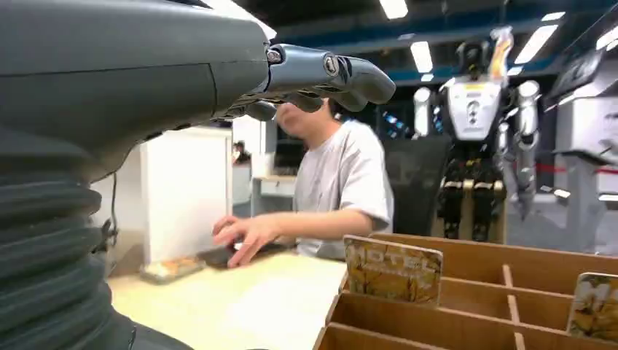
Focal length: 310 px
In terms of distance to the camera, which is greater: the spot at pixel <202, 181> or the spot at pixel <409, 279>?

The spot at pixel <202, 181>

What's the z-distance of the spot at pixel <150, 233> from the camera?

0.515m

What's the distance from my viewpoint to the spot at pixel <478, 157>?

1.925m

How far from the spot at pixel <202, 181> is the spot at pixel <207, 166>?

0.031m

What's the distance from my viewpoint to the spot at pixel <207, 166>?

0.623m

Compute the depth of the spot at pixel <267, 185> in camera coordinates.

2.876m

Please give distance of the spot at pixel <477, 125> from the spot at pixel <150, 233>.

1.768m

